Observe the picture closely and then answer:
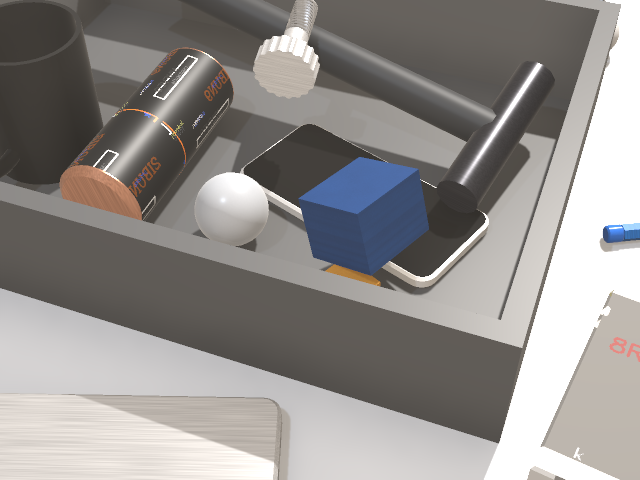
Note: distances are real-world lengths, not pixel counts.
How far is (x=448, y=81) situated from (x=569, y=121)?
164mm

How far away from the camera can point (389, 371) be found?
1.461 feet

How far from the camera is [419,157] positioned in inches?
23.67

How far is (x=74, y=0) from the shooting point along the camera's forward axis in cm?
69.8

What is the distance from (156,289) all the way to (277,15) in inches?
8.64

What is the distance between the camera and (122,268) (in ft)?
1.538

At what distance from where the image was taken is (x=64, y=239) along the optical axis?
1.543 ft

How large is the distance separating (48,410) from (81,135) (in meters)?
0.192

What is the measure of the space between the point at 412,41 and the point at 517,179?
14.0cm

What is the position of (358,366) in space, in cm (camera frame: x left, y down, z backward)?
(-1.9, 6.2, -45.2)

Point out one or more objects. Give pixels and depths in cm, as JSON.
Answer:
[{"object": "bolt", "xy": [290, 55], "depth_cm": 54.1}, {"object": "block", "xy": [365, 214], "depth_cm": 46.6}]

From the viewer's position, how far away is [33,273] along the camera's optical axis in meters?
0.503

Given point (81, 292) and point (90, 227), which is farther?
point (81, 292)

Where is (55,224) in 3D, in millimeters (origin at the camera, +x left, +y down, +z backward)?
(133, -8, -464)

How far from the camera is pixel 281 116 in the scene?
633 mm

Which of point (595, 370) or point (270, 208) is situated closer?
point (595, 370)

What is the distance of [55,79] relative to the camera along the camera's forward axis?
1.764ft

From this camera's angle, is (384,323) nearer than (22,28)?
Yes
